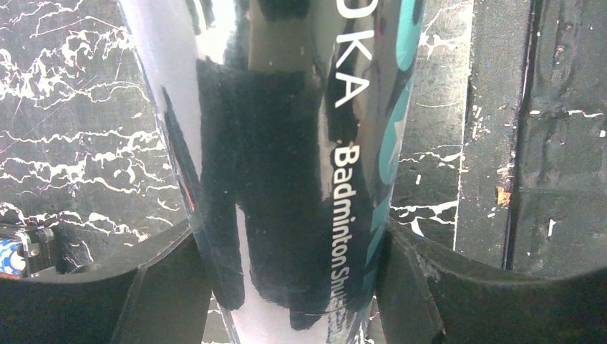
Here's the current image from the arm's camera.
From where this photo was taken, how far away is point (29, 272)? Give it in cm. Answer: Approx. 34.3 centimeters
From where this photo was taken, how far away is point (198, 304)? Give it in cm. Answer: Approx. 11.5 centimeters
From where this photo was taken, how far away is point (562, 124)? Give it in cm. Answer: Approx. 19.4 centimeters
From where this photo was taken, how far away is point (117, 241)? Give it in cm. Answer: Approx. 34.1 centimeters
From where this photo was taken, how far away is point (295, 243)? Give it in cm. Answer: Approx. 7.5 centimeters
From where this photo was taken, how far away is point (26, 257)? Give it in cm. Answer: Approx. 34.2 centimeters
